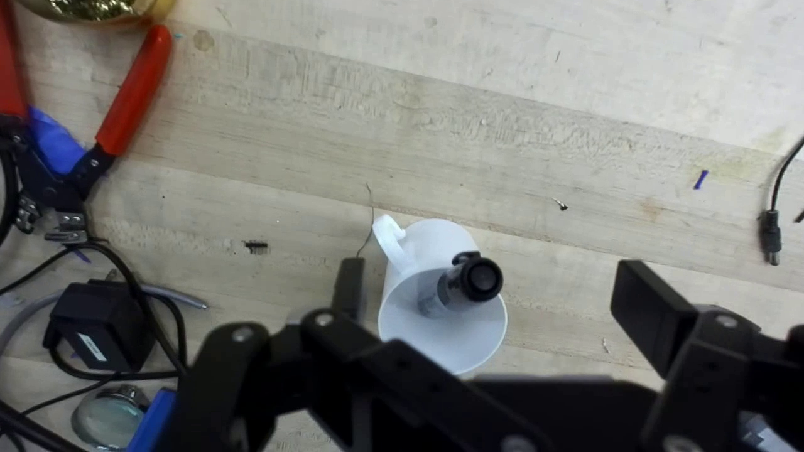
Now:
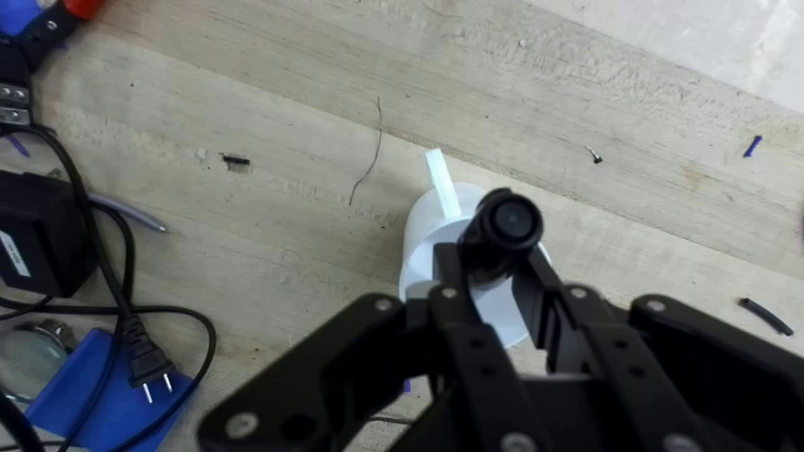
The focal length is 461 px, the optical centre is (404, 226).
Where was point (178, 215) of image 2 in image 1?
[215, 293]
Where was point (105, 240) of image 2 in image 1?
[159, 318]
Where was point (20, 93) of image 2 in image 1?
[77, 218]
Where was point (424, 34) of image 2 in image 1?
[398, 125]
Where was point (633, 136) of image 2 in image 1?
[592, 184]
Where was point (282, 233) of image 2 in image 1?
[302, 297]
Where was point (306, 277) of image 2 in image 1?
hidden
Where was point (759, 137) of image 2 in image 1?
[705, 171]
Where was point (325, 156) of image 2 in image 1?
[329, 232]
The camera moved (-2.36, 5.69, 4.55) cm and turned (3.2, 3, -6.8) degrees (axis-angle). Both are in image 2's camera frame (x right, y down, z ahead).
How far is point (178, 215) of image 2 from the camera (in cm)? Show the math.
Match in image 1: (215, 293)
Lens distortion: small
With the camera's turn undone = (215, 293) rotated by (-3.2, -3, 6.8) degrees = (176, 296)
Shift in y = 296 - 215 = 81 px
Pixels from centre = 296 - 226 = 70 px
Depth = (focal length × move down - pixels from centre × move ahead) / shift = (461 × 5.69 - 70 × 4.55) / 81 = (2623.09 - 318.5) / 81 = 2304.59 / 81 = 28.5 cm
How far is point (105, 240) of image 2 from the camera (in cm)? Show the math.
Match in image 1: (159, 318)
Lens distortion: small
With the camera's turn undone = (159, 318) rotated by (-3.2, -3, 6.8) degrees = (113, 316)
Shift in y = 316 - 240 = 76 px
Pixels from centre = 316 - 226 = 90 px
Depth = (focal length × move down - pixels from centre × move ahead) / shift = (461 × 5.69 - 90 × 4.55) / 76 = (2623.09 - 409.5) / 76 = 2213.59 / 76 = 29.1 cm
